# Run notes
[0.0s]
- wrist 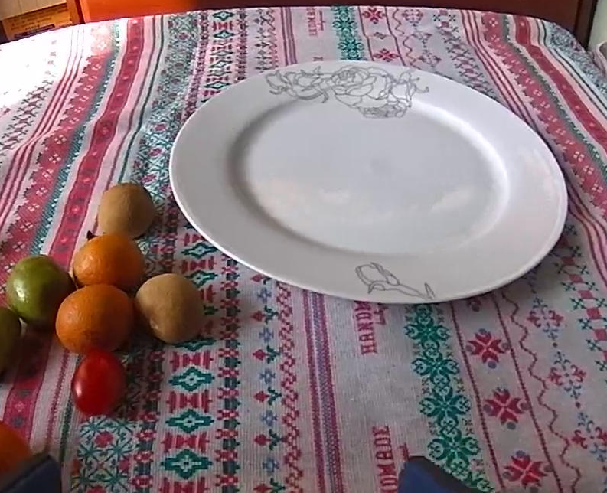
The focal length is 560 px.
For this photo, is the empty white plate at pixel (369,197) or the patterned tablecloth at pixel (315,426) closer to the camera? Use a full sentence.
Of the patterned tablecloth at pixel (315,426) and the empty white plate at pixel (369,197), the one nearer the lens is the patterned tablecloth.

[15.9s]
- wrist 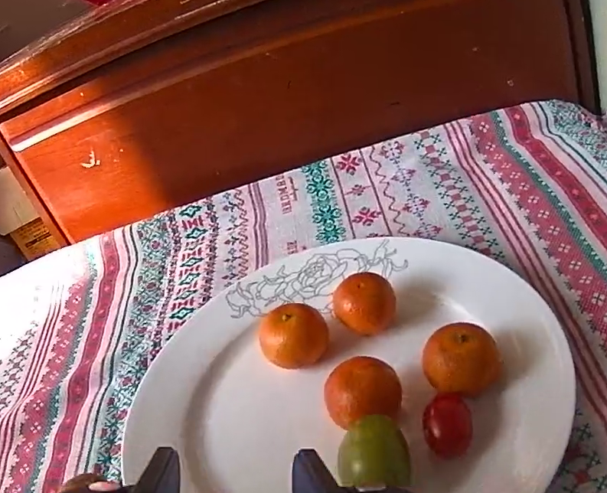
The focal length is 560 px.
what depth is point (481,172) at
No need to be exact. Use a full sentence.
The picture puts point (481,172) at a depth of 37 cm.

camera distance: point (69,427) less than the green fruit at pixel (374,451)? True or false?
False.

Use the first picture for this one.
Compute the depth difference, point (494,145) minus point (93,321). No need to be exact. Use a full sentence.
With point (93,321) set to zero depth, point (494,145) sits at 11 cm.

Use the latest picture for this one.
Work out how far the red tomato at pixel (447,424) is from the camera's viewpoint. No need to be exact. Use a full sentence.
Measured from the camera, the red tomato at pixel (447,424) is 20 cm away.

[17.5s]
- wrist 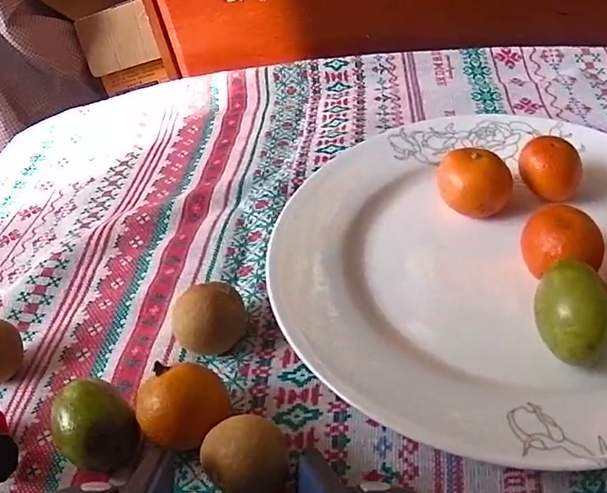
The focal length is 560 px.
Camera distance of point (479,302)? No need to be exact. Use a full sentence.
The z-distance from the camera to point (479,302) is 20 cm.

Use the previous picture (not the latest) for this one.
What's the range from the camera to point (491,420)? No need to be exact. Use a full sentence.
From where the picture was taken, point (491,420) is about 21 cm away.

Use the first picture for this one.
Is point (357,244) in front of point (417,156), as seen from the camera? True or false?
True.

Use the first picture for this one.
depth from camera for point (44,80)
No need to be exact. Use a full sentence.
Point (44,80) sits 40 cm from the camera.

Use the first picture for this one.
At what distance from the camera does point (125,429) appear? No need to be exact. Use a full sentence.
Point (125,429) lies at roughly 19 cm from the camera.

